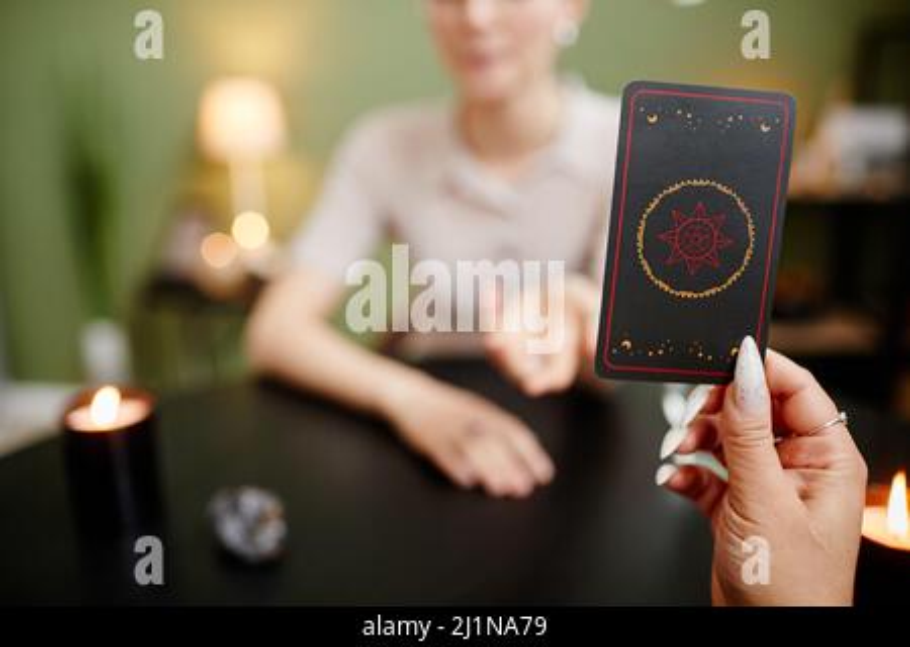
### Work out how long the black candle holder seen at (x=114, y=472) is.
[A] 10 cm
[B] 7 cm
A

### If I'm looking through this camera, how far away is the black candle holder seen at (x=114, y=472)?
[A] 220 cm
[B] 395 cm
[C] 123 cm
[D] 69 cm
D

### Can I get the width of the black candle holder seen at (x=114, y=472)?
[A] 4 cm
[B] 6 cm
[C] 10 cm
B

